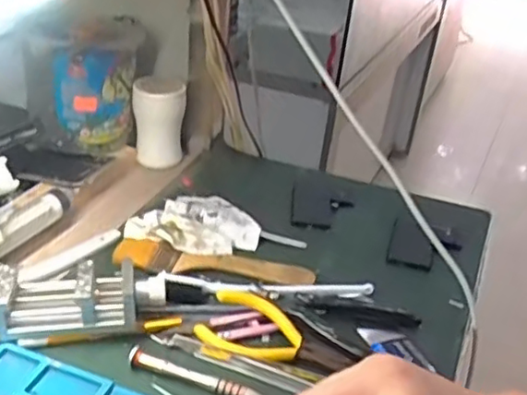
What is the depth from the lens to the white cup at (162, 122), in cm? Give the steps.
Edge pixels: (159, 77), (156, 169)
Physical span across the line of sight ≈ 9.7 cm
Span in pixels = √((159 − 156)² + (169 − 77)²) = 92 px
Focal length ≈ 640 px
Distance from the camera = focal length × physical span / span in pixels = 640 × 9.7 / 92 = 67.5 cm
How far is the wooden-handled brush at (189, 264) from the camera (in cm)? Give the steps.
Edge pixels: (114, 250), (313, 283)
Physical span across the line of sight ≈ 16.9 cm
Span in pixels = √((313 − 114)² + (283 − 250)²) = 202 px
Distance from the camera = focal length × physical span / span in pixels = 640 × 16.9 / 202 = 53.5 cm
